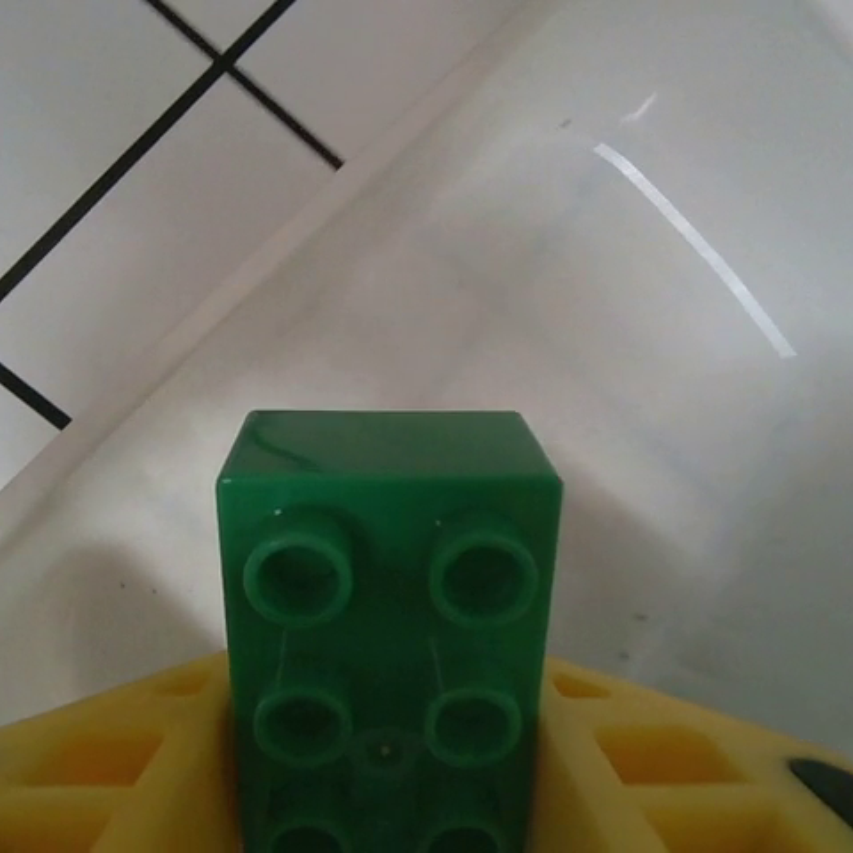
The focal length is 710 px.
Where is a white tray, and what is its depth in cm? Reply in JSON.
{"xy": [660, 244], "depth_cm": 21.0}
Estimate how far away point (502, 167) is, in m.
0.20
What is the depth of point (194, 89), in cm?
18.7
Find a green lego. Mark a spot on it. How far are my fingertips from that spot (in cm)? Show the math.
Where the fingertips would meet: at (380, 686), depth ≈ 9.4 cm
Green lego: at (386, 537), depth ≈ 6.6 cm
Ahead = object depth − fingertip depth = 6.6 − 9.4 = -2.8 cm
Right of the fingertips ≈ 0.0 cm
Down from the fingertips ≈ -2.4 cm
Total distance = √(ahead² + right² + down²) = √((-2.8)² + 0.0² + (-2.4)²) = 3.7 cm
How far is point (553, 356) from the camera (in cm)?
20.4
